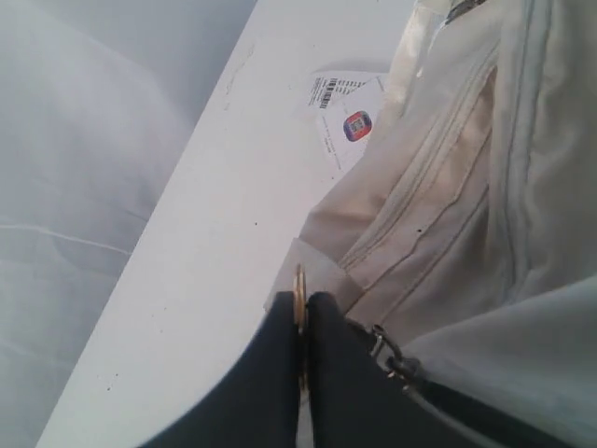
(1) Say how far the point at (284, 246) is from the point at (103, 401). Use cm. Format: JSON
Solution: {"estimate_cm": 25.7}
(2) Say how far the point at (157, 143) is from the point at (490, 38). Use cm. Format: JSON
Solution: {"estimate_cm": 46.0}
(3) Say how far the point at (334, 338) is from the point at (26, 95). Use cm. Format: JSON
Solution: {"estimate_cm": 50.0}
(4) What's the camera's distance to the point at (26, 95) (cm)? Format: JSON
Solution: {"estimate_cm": 47.8}
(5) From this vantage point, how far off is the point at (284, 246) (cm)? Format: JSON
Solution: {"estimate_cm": 39.6}
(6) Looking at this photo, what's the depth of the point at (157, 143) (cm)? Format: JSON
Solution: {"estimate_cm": 59.9}
